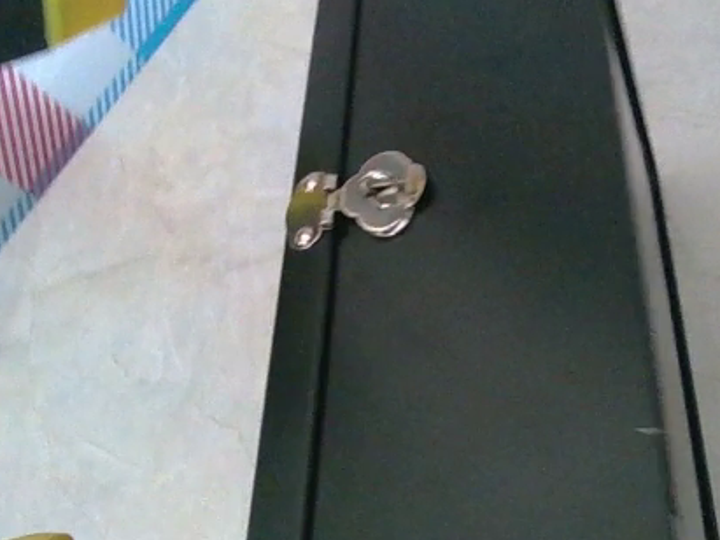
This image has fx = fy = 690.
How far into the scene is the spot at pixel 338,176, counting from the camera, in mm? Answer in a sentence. Relative to the camera, the spot at pixel 338,176 sits at a depth of 179 mm.
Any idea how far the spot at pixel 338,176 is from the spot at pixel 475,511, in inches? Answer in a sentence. The segment joining the spot at pixel 338,176 and the spot at pixel 475,511 has a length of 3.6 in.
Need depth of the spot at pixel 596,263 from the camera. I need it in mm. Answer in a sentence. From the viewpoint of this photo, the spot at pixel 596,263 is 132 mm away.
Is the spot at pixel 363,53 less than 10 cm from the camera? no
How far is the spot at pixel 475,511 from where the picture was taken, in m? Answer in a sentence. Relative to the camera, the spot at pixel 475,511 sits at a depth of 0.122 m.
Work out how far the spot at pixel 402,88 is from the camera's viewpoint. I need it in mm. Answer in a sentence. The spot at pixel 402,88 is at a depth of 187 mm.
